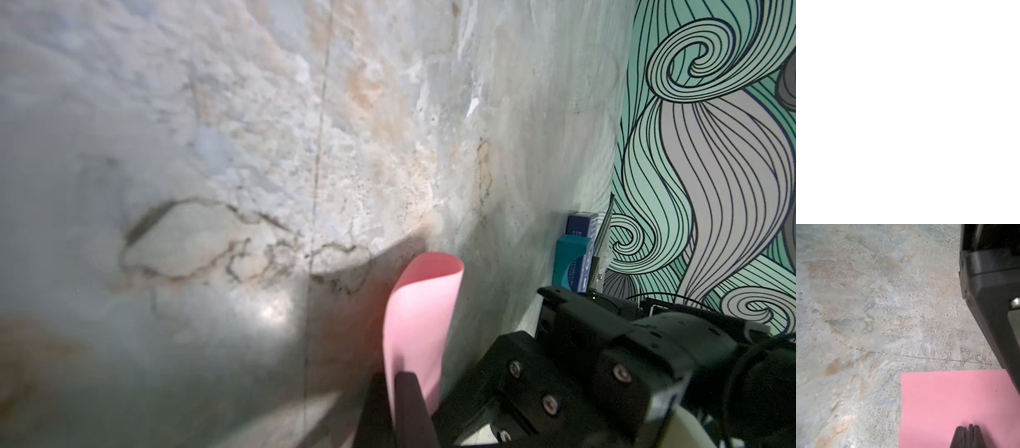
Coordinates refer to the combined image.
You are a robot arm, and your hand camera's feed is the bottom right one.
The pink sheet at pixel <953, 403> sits 0.10 m from the camera.
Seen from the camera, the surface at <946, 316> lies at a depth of 0.15 m.
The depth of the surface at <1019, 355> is 0.07 m.
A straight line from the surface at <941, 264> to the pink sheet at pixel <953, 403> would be 0.16 m long.
